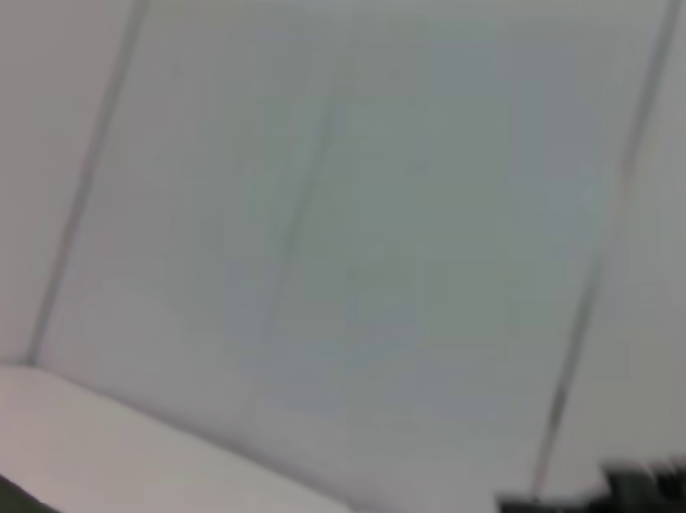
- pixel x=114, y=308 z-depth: 1.132 meters.
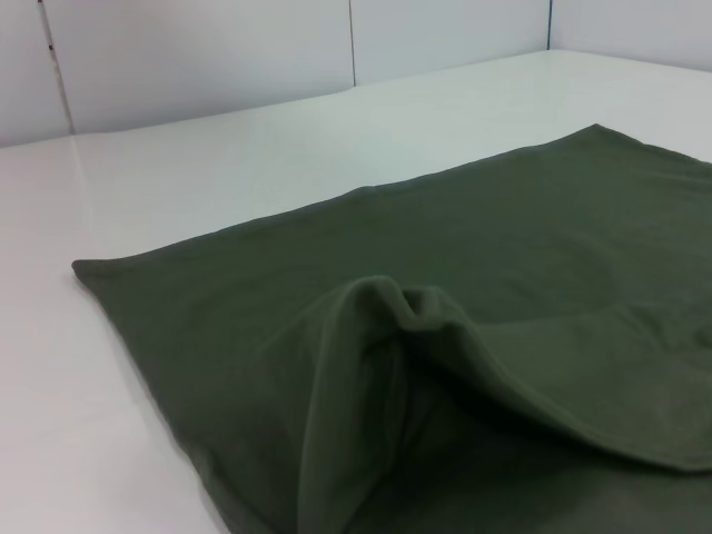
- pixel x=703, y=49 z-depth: 0.934 meters.
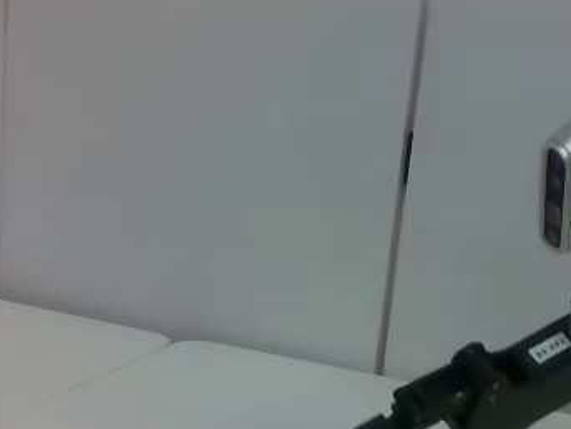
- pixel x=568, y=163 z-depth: 0.551 meters.
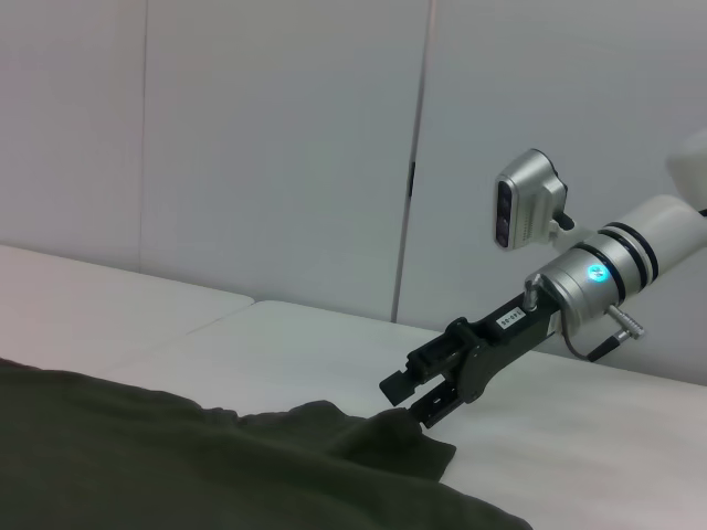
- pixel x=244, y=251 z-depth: 0.910 meters.
